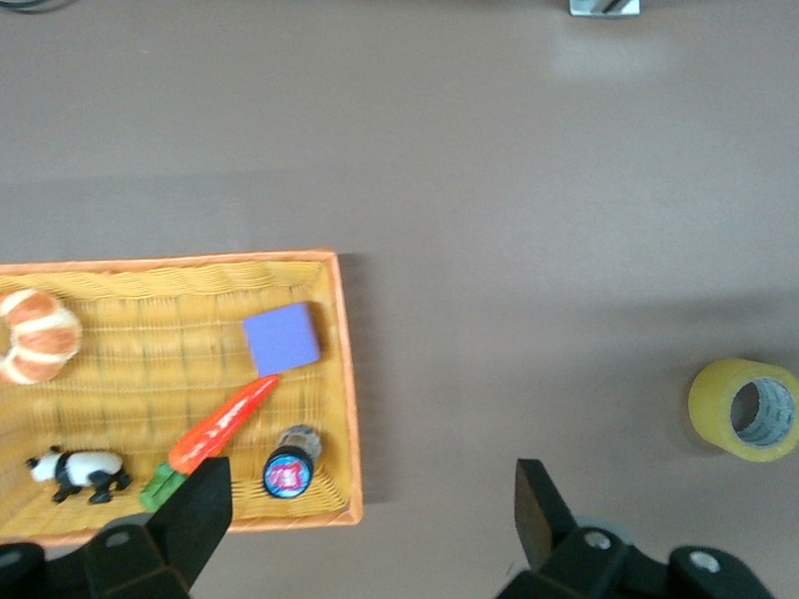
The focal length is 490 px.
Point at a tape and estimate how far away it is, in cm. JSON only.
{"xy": [769, 437], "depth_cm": 55.1}
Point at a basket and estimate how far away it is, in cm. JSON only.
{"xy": [162, 358], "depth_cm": 53.5}
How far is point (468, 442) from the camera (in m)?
0.563
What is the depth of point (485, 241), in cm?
55.4
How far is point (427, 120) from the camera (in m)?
0.545
